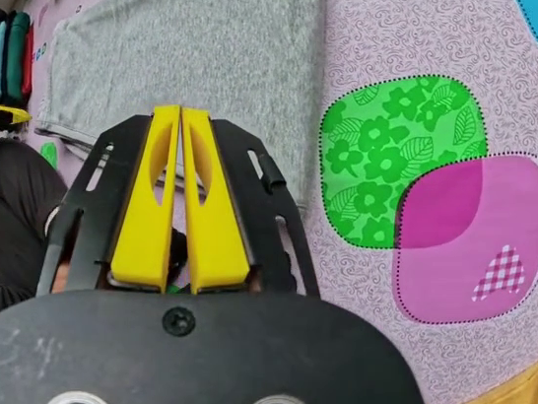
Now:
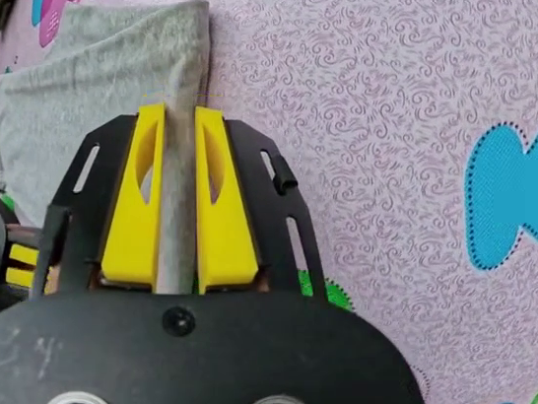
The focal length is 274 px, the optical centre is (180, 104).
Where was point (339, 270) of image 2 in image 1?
[455, 66]
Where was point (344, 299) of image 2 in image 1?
[466, 92]
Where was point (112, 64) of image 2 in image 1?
out of view
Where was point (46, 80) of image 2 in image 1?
out of view
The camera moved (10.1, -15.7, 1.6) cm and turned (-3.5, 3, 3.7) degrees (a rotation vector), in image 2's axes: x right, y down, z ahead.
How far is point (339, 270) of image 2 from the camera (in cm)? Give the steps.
Same point in image 1: (455, 66)
Lens distortion: too large to triangulate
Depth by eye ≈ 13.9 cm
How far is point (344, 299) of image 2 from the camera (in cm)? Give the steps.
Same point in image 1: (466, 92)
Lens distortion: too large to triangulate
Depth by eye ≈ 13.3 cm
